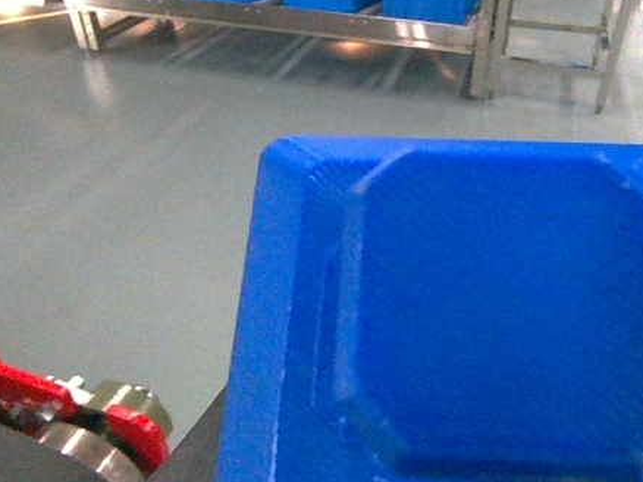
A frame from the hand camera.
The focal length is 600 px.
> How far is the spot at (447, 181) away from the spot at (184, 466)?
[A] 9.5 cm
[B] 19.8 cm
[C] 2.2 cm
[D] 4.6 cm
D
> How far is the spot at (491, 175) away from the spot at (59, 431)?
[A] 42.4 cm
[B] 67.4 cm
A
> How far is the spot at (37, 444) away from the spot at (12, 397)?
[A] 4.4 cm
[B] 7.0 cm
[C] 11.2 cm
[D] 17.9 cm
B
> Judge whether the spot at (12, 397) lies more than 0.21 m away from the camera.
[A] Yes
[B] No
A
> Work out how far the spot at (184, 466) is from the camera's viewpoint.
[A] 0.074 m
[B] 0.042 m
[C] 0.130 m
A
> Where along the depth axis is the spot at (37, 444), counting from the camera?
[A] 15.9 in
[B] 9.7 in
A
